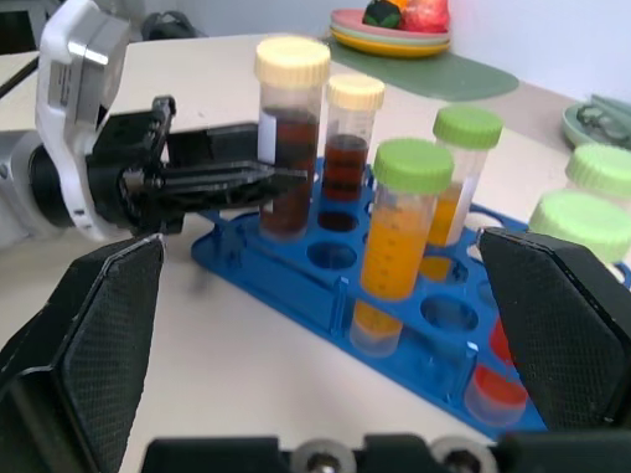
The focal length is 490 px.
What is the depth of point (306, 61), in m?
0.235
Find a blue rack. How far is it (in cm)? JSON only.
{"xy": [305, 277], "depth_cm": 27.6}
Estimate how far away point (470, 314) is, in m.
0.245
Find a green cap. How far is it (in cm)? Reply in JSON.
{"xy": [409, 165], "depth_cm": 21.5}
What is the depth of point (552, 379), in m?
0.076
